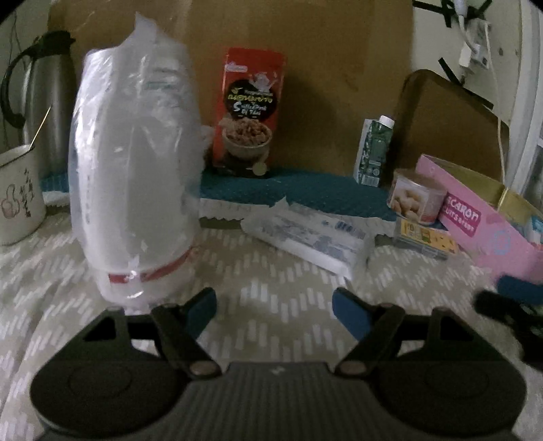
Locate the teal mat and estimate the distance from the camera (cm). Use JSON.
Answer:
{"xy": [305, 190], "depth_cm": 33.9}

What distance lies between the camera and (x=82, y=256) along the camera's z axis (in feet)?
0.535

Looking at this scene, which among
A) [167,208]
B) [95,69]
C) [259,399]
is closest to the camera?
[259,399]

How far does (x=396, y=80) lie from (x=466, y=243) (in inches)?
12.76

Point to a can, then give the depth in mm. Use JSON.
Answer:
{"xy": [417, 197], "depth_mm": 289}

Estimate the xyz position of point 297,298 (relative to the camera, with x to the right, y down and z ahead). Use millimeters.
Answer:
(14, 47, 173)

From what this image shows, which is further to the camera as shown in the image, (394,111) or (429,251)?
(394,111)

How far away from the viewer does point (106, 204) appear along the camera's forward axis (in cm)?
10.9

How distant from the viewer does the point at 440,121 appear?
0.400 metres

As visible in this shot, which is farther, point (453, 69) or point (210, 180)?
point (453, 69)

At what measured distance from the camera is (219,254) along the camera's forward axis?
0.200 m

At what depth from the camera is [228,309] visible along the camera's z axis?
0.156m

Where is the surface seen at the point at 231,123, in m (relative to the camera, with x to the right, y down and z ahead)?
(-0.062, -0.147, 0.316)

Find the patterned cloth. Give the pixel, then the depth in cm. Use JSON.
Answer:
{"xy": [272, 295], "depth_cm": 17.2}

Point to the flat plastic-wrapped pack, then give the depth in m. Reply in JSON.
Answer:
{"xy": [307, 237], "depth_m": 0.214}

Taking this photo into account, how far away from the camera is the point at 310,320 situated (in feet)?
0.520

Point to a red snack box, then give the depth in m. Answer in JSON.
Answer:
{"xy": [248, 112], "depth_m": 0.310}

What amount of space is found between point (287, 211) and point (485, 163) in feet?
1.744

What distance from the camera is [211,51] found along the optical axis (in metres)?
0.338

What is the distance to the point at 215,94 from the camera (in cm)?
37.7

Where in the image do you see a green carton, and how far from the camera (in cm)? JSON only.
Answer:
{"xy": [373, 149], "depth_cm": 39.3}

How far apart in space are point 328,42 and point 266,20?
11.1 centimetres

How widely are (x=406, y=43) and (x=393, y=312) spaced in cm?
50.1
